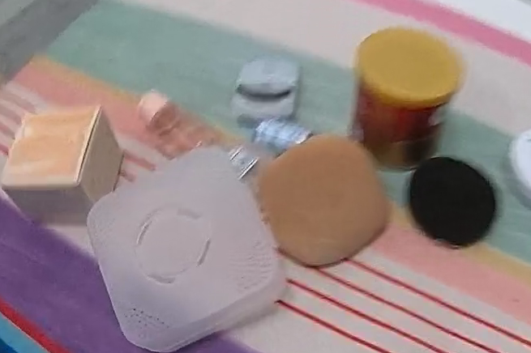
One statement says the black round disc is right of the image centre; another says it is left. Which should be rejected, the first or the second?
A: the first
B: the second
B: the second
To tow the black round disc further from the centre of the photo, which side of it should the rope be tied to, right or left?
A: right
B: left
A: right
